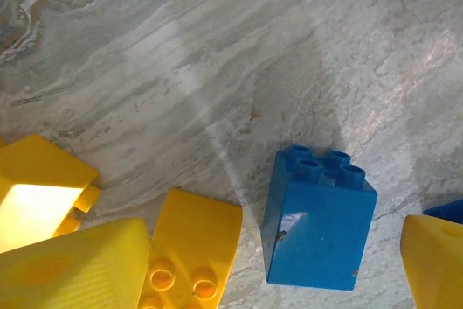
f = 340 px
> Imagine showing someone this image flipped left-to-right; which object would they see farther right, the orange lego at pixel x=36, y=182 or the yellow brick at pixel x=196, y=239?
The orange lego
> If a robot asked for the leftmost of the orange lego at pixel x=36, y=182 and the blue lego at pixel x=321, y=200 picked the orange lego at pixel x=36, y=182, did it make a mistake?
No
> To place a cup beside the yellow brick at pixel x=196, y=239 on the side away from the blue lego at pixel x=321, y=200, should it go right or left of the yellow brick at pixel x=196, y=239 in the image?
Left
